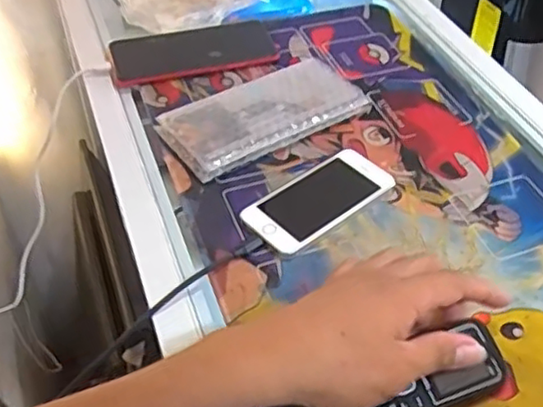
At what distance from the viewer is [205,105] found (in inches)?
22.85

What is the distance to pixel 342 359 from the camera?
0.343 m

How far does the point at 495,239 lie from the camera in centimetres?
49.3

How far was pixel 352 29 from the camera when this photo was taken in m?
0.719

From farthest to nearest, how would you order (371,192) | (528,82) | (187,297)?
1. (528,82)
2. (371,192)
3. (187,297)

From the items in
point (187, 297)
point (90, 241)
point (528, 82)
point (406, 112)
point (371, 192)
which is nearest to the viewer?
point (187, 297)

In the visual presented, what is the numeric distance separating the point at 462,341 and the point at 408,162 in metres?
0.206

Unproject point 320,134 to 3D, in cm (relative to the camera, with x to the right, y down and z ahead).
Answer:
(4.3, -6.0, 57.8)

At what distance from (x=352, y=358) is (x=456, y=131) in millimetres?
309

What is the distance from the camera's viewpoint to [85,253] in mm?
1233

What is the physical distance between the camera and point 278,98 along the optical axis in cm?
58.5

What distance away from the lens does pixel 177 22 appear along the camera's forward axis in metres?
0.695

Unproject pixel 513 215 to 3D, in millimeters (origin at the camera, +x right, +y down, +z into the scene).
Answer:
(192, 9, 511)

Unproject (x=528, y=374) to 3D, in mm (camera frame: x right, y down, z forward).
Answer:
(163, 109, 408)

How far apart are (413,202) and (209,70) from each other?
0.248 meters

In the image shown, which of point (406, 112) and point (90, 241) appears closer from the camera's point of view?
point (406, 112)

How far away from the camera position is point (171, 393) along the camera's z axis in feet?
1.129

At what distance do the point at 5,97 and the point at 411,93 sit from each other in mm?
776

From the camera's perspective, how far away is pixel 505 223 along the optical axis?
19.88 inches

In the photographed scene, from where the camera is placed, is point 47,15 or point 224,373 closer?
point 224,373

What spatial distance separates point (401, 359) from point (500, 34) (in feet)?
2.420

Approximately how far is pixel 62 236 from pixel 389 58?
771 mm

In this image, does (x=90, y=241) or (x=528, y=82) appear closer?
(x=528, y=82)
